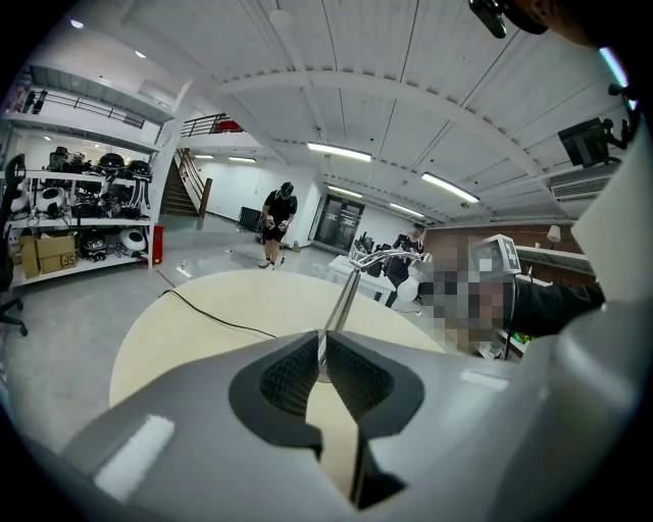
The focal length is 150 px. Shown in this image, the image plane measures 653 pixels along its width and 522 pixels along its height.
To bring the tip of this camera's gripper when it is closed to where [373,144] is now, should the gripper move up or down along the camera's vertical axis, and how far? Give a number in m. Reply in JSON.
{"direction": "up", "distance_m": 2.277}

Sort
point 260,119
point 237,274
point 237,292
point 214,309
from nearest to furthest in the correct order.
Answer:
point 214,309 < point 237,292 < point 237,274 < point 260,119

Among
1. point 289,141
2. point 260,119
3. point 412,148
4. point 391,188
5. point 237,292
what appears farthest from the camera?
point 391,188

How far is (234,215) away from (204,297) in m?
5.385

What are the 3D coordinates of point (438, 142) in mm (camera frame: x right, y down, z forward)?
(1812, -1798, 1724)

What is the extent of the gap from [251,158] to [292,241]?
313.1 cm

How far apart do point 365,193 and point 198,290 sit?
17.723ft

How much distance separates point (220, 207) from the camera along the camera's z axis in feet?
15.647

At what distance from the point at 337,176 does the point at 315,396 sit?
5708 mm

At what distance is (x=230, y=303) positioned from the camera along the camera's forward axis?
1.393ft

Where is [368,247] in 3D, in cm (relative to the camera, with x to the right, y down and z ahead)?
(120.5, -25.4, 387.2)

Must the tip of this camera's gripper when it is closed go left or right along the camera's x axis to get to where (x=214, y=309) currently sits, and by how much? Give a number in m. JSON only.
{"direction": "left", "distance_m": 0.310}

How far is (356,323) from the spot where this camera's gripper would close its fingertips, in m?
0.512

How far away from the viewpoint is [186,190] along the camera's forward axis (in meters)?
3.969

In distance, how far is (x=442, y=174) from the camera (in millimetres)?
2505

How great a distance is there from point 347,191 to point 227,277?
16.291ft

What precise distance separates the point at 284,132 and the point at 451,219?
229.04 inches

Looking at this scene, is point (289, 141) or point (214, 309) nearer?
point (214, 309)

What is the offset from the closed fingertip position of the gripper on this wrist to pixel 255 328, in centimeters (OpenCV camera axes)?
(-18.4, 13.7, 25.6)

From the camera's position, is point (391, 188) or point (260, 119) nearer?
point (260, 119)

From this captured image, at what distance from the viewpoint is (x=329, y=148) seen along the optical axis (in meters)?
2.516

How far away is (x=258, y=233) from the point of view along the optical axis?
4605 mm

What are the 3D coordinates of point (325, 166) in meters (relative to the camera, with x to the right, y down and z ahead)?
(0.121, -2.864, 4.457)

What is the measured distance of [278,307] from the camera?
0.503 meters

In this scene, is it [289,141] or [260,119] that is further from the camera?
[289,141]

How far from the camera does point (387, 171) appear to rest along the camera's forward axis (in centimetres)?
346.3

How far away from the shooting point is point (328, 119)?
2209mm
